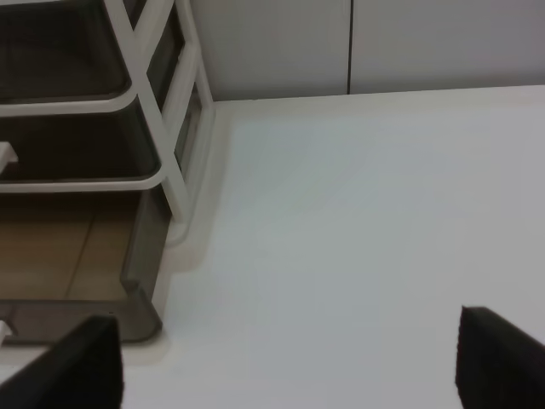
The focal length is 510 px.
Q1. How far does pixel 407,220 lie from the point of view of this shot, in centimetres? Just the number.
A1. 51.8

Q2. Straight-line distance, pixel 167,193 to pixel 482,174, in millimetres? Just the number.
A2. 329

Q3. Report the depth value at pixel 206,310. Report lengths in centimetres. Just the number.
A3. 47.4

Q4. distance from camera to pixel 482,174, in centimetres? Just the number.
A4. 54.7

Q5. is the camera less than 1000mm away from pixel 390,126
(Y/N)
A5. Y

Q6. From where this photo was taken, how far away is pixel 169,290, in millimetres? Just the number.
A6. 491

